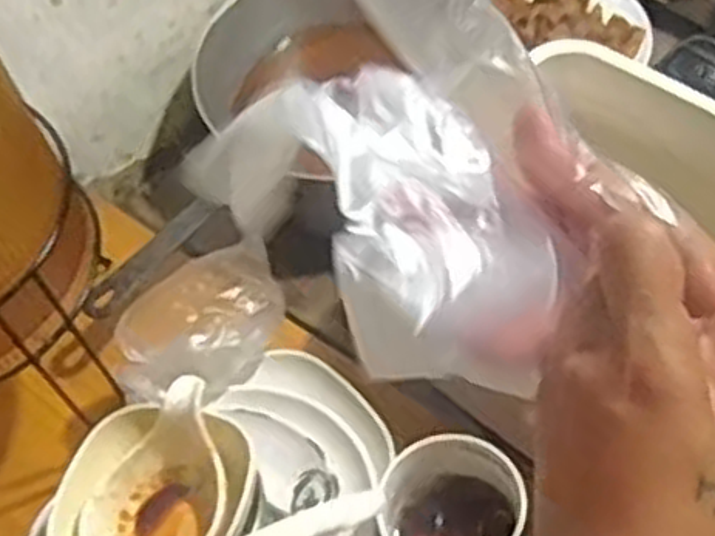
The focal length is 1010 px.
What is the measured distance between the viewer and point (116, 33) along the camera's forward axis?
32.76 inches

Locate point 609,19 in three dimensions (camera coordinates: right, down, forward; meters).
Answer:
(0.241, -0.236, 0.957)

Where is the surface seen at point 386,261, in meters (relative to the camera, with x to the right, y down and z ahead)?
(0.008, -0.001, 0.271)

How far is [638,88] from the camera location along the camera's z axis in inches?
27.03

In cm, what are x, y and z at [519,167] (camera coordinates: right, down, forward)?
(5.4, -3.3, 33.1)

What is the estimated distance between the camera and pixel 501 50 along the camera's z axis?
31.3 centimetres

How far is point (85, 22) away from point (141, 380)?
0.966 feet

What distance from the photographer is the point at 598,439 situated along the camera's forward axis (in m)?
0.268

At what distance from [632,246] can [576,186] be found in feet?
0.176

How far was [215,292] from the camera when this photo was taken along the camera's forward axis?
25.87 inches

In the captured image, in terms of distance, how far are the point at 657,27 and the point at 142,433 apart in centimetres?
62.4

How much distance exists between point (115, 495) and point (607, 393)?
39.3cm

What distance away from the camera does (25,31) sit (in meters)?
0.774

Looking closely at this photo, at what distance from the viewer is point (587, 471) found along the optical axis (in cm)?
26.9

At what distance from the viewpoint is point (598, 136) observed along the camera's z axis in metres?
0.744

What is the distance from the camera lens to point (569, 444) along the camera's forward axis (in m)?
0.275

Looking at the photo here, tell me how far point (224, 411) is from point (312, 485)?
0.268 feet
